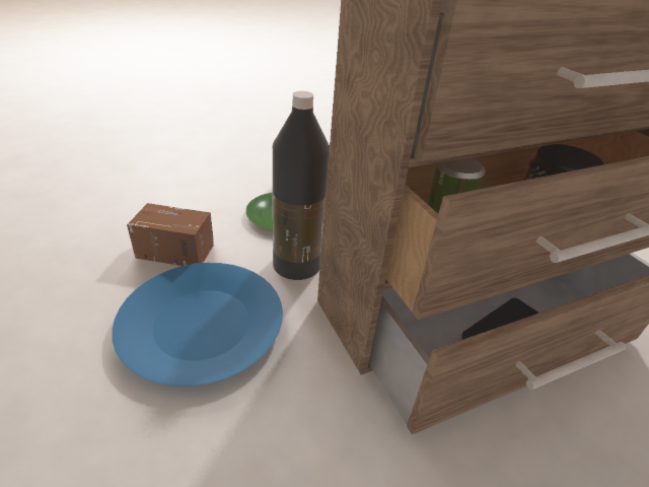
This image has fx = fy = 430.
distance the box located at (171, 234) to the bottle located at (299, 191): 24.2 cm.
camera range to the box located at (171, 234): 73.0 cm.
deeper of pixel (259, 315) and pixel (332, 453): Pixel (259, 315).
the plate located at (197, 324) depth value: 66.2 cm.
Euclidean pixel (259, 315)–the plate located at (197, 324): 9.4 cm.
